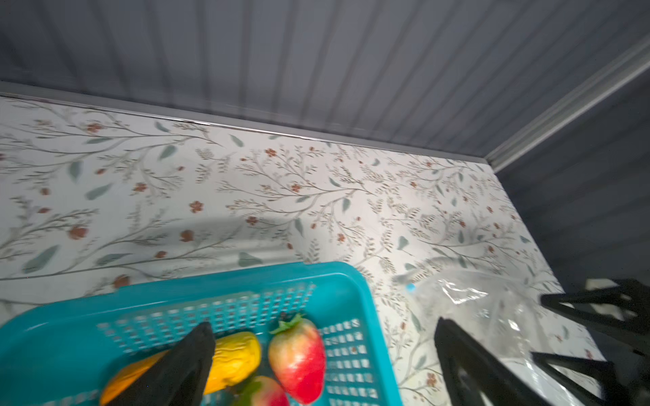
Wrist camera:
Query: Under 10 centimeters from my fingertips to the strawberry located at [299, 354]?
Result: No.
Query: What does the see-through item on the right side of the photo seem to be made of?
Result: It seems to be made of clear plastic.
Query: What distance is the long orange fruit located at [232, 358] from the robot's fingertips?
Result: It measures 16.8 centimeters.
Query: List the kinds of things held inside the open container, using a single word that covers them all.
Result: fruit
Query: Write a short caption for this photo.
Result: Fruit in a teal basket on a floral surface
